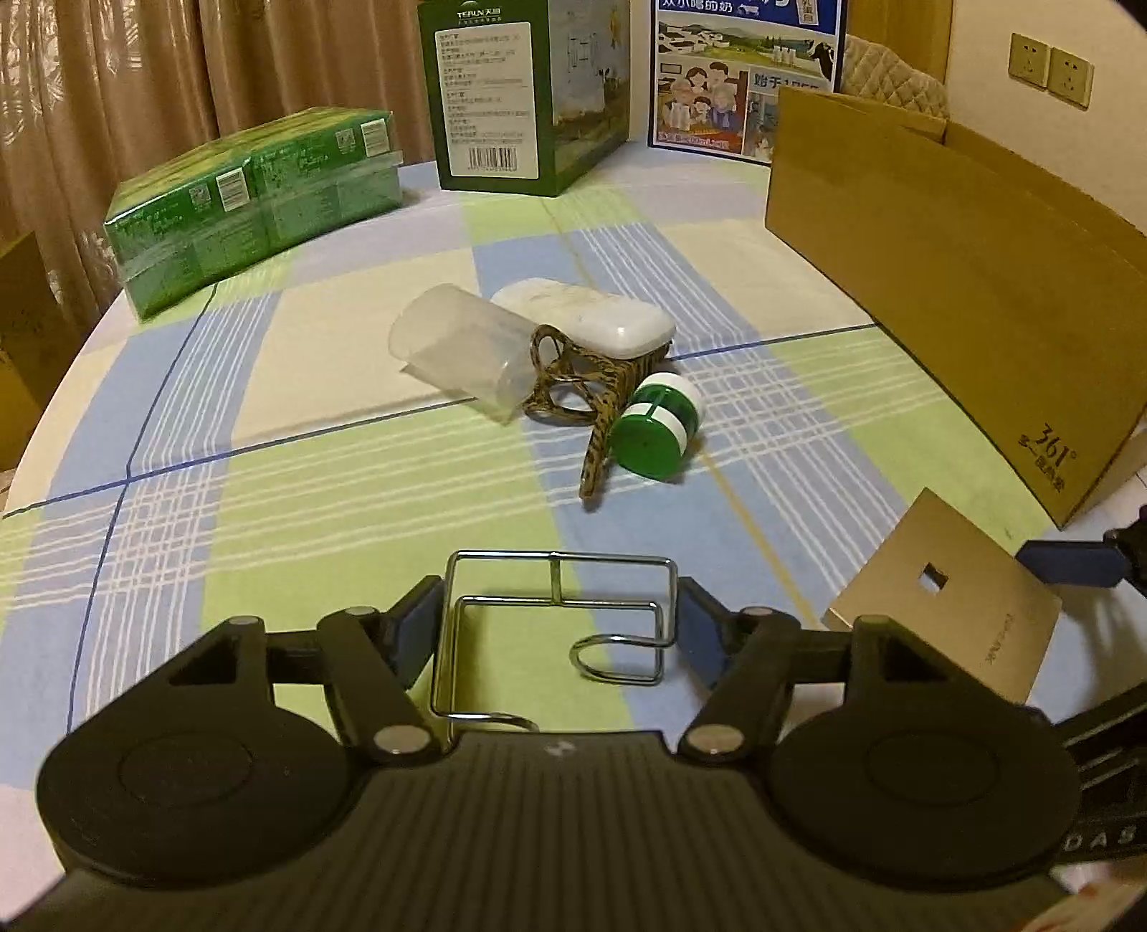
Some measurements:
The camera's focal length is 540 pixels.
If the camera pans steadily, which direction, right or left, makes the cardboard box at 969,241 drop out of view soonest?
left
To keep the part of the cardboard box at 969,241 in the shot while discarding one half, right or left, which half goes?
left
